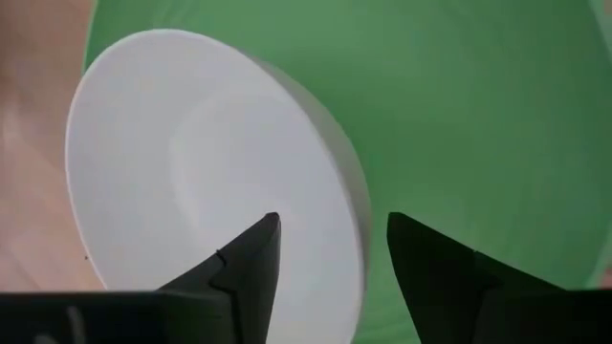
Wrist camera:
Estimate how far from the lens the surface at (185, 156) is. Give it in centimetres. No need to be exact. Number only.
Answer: 18
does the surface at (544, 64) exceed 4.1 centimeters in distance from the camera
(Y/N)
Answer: Y.
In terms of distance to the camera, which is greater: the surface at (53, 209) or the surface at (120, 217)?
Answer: surface at (53, 209)
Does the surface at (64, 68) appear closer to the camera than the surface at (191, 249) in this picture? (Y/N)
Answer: N.
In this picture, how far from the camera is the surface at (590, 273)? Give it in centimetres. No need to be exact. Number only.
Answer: 10
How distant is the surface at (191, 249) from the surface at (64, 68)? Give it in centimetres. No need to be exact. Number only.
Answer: 19
